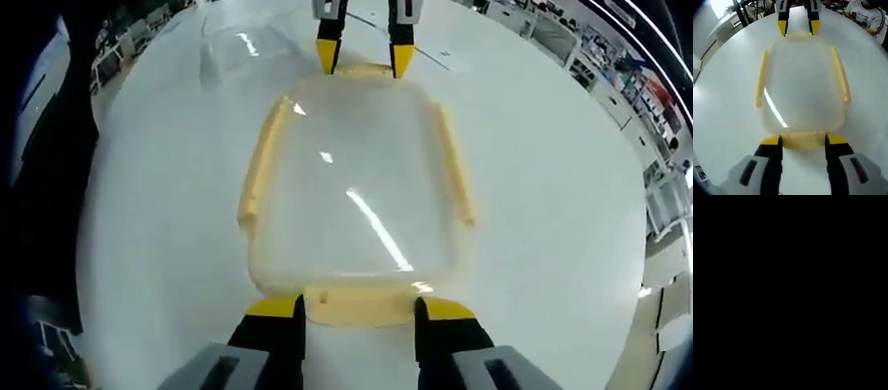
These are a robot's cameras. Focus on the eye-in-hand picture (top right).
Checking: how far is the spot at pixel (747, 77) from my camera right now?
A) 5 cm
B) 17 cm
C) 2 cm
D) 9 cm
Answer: B
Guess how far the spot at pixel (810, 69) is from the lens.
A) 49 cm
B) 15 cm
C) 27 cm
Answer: B
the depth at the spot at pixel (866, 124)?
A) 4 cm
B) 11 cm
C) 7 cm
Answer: B
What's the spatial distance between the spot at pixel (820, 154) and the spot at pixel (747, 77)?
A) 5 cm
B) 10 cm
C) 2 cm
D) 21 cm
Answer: D
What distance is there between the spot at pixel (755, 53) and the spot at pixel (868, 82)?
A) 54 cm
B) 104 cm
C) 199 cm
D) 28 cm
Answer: D
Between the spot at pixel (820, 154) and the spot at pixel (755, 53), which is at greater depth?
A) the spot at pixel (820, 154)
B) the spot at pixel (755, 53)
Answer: B
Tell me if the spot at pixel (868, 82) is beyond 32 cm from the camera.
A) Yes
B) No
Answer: B
